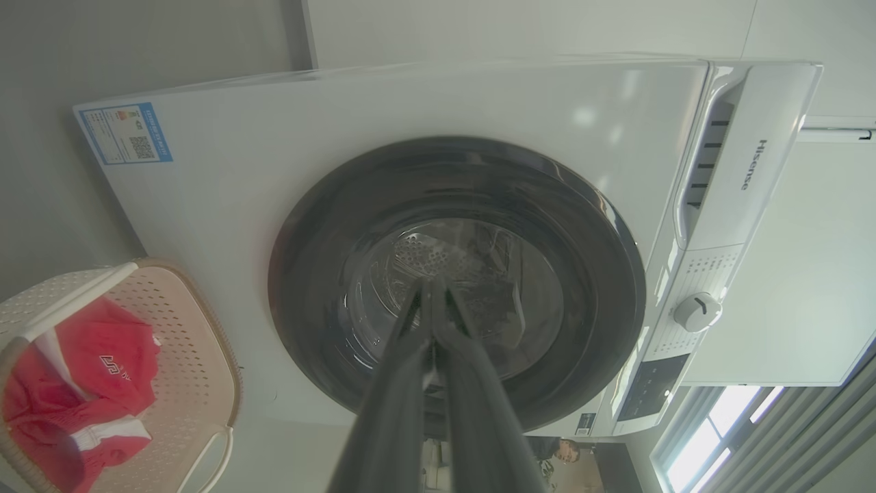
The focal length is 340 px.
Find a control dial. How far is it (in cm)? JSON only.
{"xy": [698, 312], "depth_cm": 45.0}
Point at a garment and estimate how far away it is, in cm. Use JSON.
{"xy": [77, 394], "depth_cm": 34.3}
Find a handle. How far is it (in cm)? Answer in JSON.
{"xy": [226, 430], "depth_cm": 50.0}
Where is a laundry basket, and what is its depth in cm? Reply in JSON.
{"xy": [189, 415], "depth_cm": 50.5}
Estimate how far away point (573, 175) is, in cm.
35.3
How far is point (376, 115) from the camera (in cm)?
35.5
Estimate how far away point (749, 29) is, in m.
0.811
